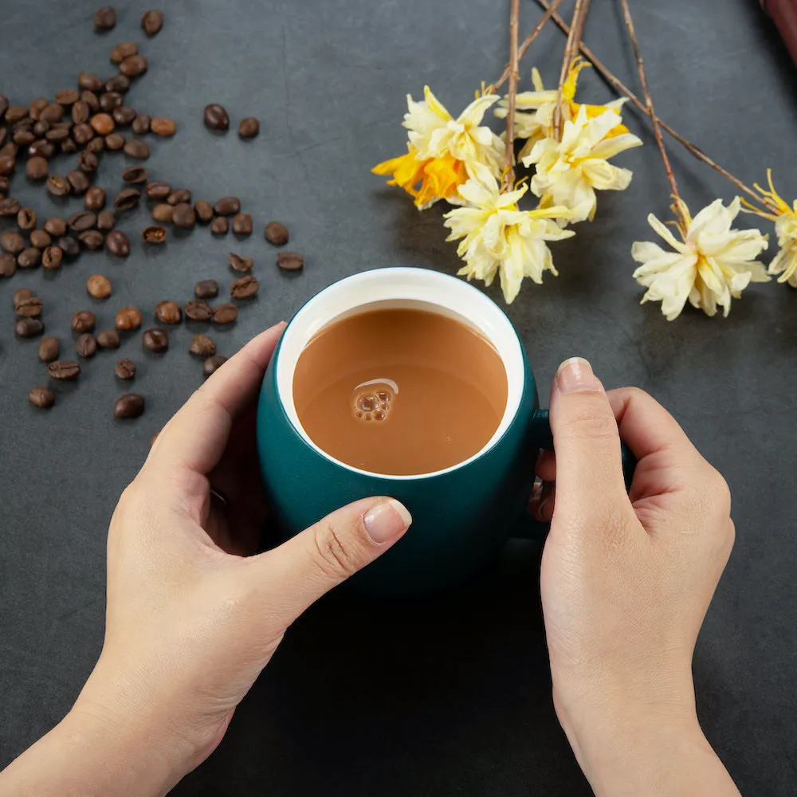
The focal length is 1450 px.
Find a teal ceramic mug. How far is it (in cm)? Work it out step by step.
Position in the image: (433, 498)
Endpoints: (331, 288), (471, 571)
Span in pixels = √((471 - 331)² + (571 - 288)²) = 316 px
True span ≈ 10.2 cm
Distance = focal length · true span / span in pixels = 1450 · 10.2 / 316 = 46.8 cm
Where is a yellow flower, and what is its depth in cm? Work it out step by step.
Position in the image: (503, 233)
Endpoints: (460, 189), (541, 281)
Span in pixels = √((541 - 460)² + (281 - 189)²) = 123 px
True span ≈ 4.8 cm
Distance = focal length · true span / span in pixels = 1450 · 4.8 / 123 = 56.6 cm
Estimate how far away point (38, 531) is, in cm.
58.3
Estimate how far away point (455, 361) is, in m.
0.50
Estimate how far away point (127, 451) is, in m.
0.60
